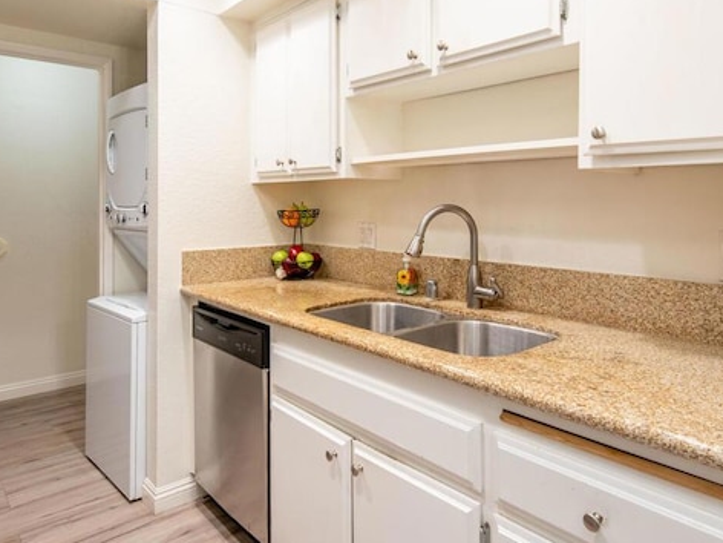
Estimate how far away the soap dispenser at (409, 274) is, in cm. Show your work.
Opposite edges: (406, 253), (406, 296)
Actual size ~ 16.2 cm
Apparent size = 296 - 253 = 43 px
Focal length ~ 520 px
Distance = focal length * actual size / apparent size = 520 * 16.2 / 43 = 195.9 cm
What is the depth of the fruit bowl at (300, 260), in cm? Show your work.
Opposite edges: (271, 262), (323, 262)
Actual size ~ 24.5 cm
Apparent size = 323 - 271 = 52 px
Distance = focal length * actual size / apparent size = 520 * 24.5 / 52 = 245.0 cm
